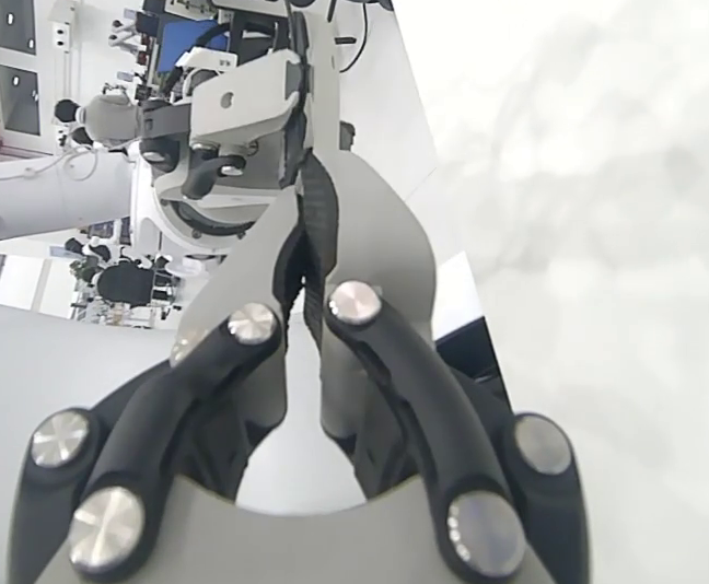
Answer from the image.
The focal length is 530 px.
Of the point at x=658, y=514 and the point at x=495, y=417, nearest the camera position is the point at x=495, y=417.
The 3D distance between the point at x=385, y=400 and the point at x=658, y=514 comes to twenty centimetres.
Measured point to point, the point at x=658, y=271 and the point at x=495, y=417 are nineteen centimetres apart.
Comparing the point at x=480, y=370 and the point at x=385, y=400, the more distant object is the point at x=480, y=370.
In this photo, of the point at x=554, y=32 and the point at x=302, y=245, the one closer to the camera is the point at x=302, y=245.
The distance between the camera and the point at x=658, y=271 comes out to twenty-three centimetres.
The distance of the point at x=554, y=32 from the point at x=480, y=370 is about sixty-five centimetres.
